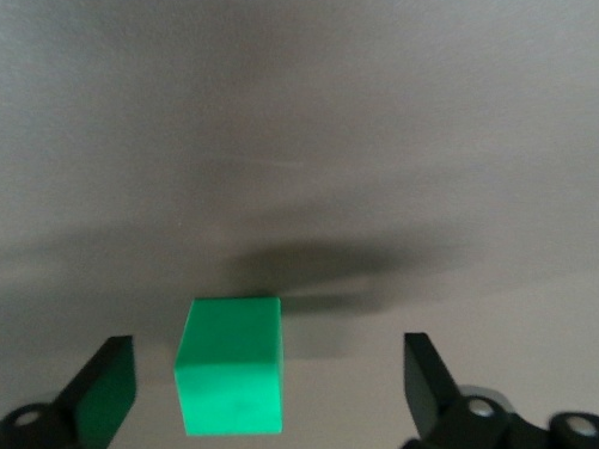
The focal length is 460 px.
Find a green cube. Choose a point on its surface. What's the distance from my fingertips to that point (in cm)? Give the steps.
Where the fingertips would meet: at (270, 343), depth ≈ 16.4 cm
Green cube: at (228, 366), depth ≈ 15.6 cm
Forward = object depth - fingertip depth = 15.6 - 16.4 = -0.8 cm
Right of the fingertips ≈ -1.3 cm
Down from the fingertips ≈ 0.5 cm
Distance = sqrt(forward^2 + right^2 + down^2) = sqrt((-0.8)^2 + (-1.3)^2 + 0.5^2) = 1.6 cm
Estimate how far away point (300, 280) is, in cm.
18.3
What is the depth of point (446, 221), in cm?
17.2
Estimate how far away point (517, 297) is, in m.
0.187
